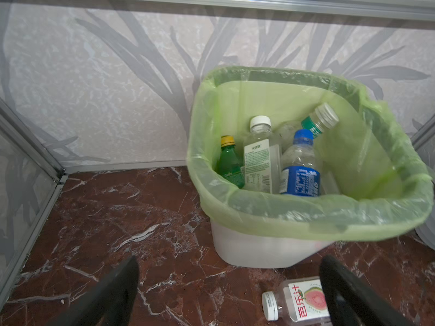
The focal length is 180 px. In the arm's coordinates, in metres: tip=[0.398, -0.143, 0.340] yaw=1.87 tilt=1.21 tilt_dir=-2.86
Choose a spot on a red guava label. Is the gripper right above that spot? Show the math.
Red guava label: at (306, 299)
Going straight down, the gripper lands at: (219, 322)
Gap right in the image ≈ 0.153 m
Gap up in the image ≈ 0.026 m
Image right, in the arm's axes = (cos(yaw), sin(yaw)) = (cos(1.87), sin(1.87)) = (-0.295, 0.956)
Image up, in the arm's axes = (-sin(yaw), cos(yaw)) = (-0.956, -0.295)
Move = gap right × image right + gap up × image up = 0.153 × (-0.295, 0.956) + 0.026 × (-0.956, -0.295) = (-0.070, 0.139) m
Goal = tip + move = (0.398, -0.143) + (-0.070, 0.139) = (0.328, -0.004) m
Distance to move = √((-0.070)² + 0.139²) = 0.156 m
Lined up (within 0.02 m)? 0.156 ≥ 0.02, so no
